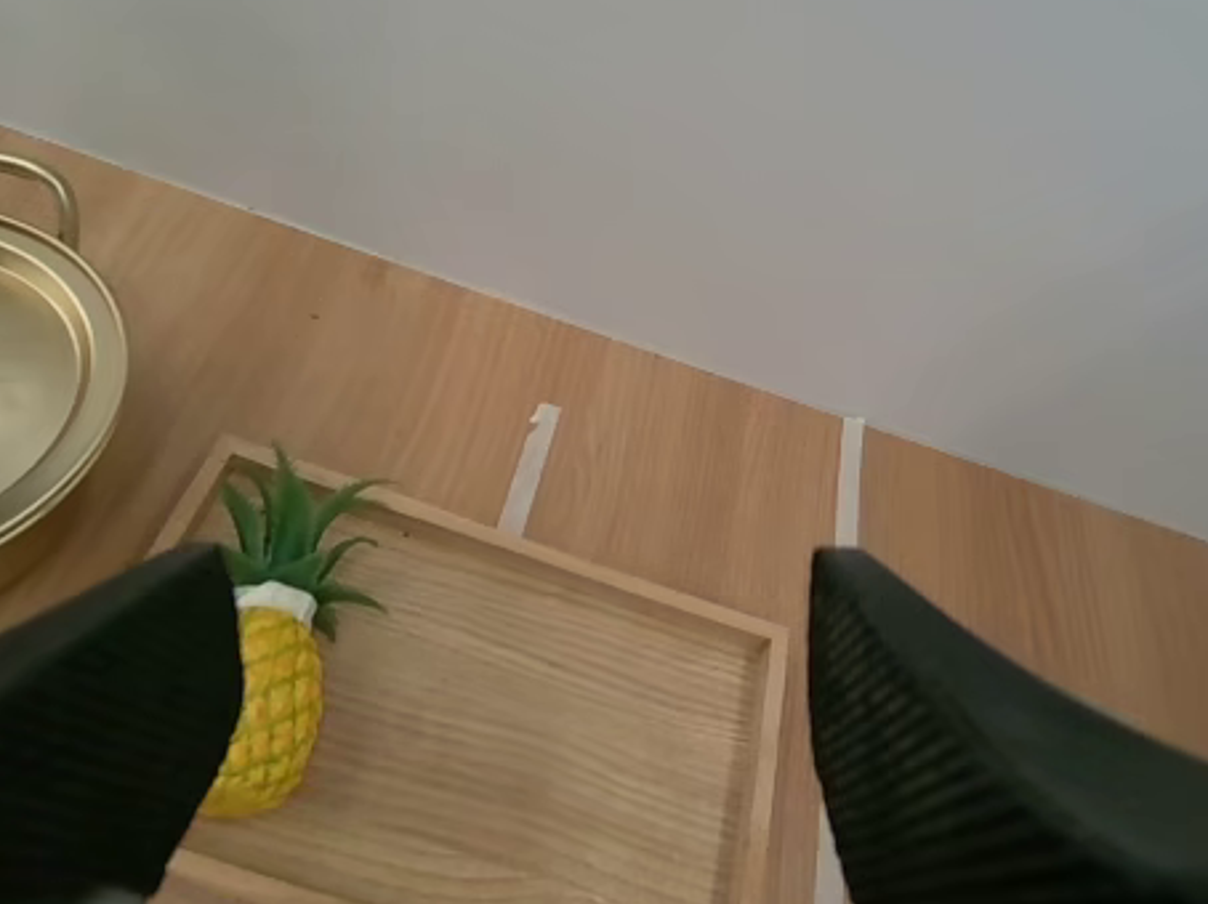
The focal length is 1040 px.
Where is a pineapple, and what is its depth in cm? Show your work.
Location: (280, 570)
Opposite edges: (285, 796), (306, 488)
Size in the image = √((306 - 285)² + (796 - 488)²) = 309 px
Physical size ≈ 10.7 cm
Depth = focal length · physical size / size in the image = 1040 · 10.7 / 309 = 36.0 cm
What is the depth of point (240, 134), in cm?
51.8
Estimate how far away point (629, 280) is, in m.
0.54
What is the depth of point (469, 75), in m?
0.46
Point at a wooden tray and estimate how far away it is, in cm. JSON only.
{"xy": [554, 729], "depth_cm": 40.9}
